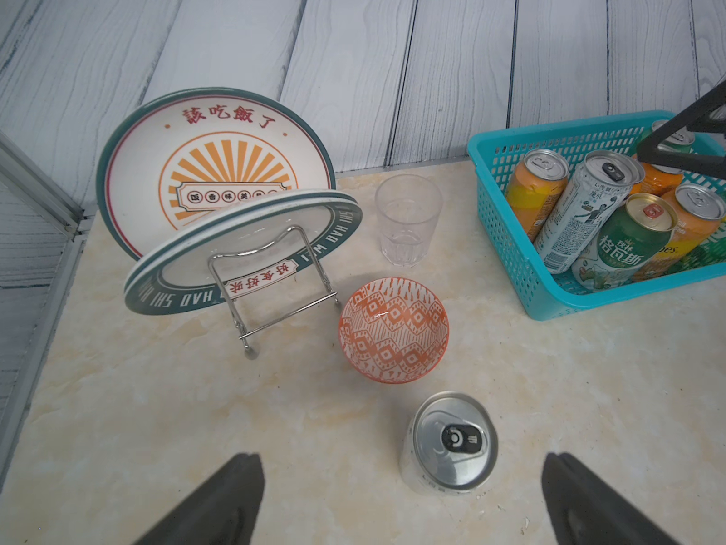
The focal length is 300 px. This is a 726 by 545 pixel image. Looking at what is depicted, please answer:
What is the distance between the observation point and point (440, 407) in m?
0.19

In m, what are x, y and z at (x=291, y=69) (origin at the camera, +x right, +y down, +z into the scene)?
(-0.089, -0.246, 0.422)

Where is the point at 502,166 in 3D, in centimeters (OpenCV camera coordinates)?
(20.1, -14.1, 42.4)

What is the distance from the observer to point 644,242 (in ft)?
0.98

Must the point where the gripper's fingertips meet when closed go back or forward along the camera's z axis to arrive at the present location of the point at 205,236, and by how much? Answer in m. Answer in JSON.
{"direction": "forward", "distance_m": 0.097}

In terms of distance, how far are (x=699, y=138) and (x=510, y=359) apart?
0.39 m

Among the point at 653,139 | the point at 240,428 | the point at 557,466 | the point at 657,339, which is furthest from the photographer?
the point at 657,339

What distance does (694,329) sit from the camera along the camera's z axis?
13.61 inches

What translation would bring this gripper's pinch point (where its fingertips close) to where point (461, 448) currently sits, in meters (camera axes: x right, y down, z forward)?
(0.049, 0.044, 0.081)

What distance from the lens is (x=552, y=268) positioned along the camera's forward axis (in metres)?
0.38

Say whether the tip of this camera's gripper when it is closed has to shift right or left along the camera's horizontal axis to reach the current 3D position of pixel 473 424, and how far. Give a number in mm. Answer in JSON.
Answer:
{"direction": "right", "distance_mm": 59}

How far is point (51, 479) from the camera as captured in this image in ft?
1.00

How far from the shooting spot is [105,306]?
1.325ft

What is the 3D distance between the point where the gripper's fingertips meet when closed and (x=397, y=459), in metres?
0.23

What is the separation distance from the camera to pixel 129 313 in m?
0.40

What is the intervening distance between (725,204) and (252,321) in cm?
55.6

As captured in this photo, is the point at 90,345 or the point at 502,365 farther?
the point at 90,345

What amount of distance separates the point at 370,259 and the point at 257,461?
344 millimetres

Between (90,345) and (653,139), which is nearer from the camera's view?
(653,139)

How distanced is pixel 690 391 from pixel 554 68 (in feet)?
1.51

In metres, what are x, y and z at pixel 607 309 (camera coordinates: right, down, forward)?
(0.322, 0.045, 0.367)

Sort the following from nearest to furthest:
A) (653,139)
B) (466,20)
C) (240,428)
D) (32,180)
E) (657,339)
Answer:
(653,139) → (240,428) → (657,339) → (466,20) → (32,180)

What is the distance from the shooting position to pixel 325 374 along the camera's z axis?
343 millimetres

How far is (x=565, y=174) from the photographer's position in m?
0.34

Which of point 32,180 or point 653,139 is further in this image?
point 32,180

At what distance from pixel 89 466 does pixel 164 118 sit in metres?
0.31

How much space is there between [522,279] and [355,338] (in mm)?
212
